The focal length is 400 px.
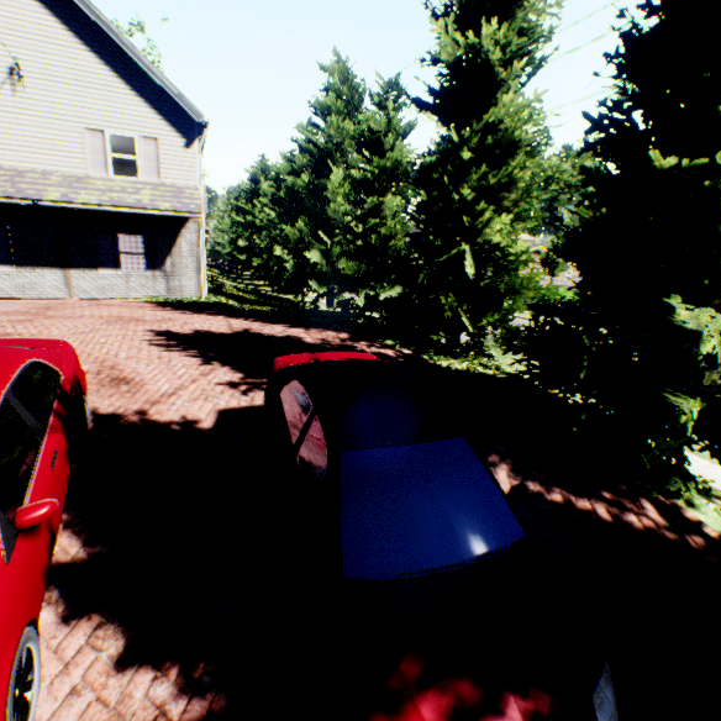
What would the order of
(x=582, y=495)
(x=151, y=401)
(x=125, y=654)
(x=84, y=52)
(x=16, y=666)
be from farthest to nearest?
(x=84, y=52), (x=151, y=401), (x=582, y=495), (x=125, y=654), (x=16, y=666)

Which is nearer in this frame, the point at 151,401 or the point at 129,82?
the point at 151,401

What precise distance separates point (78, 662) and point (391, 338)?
9.07 m

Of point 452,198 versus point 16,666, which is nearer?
point 16,666

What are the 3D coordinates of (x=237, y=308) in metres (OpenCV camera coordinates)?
(-4.53, -1.95, 14.46)

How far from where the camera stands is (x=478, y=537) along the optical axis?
10.3ft

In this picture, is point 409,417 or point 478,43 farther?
point 478,43

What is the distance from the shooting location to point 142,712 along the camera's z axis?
9.09 feet

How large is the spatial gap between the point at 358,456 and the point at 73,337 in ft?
27.8

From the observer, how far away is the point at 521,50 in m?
9.32

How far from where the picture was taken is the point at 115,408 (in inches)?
231

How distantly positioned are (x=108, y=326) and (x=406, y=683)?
10.5 m

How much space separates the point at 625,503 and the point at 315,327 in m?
8.33

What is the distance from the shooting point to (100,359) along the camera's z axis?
741cm

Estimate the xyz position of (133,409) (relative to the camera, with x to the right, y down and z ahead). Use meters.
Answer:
(-3.42, 0.73, 5.92)

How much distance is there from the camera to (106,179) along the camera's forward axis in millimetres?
14354

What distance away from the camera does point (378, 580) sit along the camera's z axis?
2783 mm

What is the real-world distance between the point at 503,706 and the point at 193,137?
18.2m

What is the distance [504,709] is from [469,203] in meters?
9.67

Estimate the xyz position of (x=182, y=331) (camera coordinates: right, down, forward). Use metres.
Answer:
(-4.56, -0.75, 10.00)

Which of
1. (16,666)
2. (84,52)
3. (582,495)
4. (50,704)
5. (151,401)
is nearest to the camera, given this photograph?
(16,666)

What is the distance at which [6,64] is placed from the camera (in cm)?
1258

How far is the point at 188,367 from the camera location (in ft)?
24.6
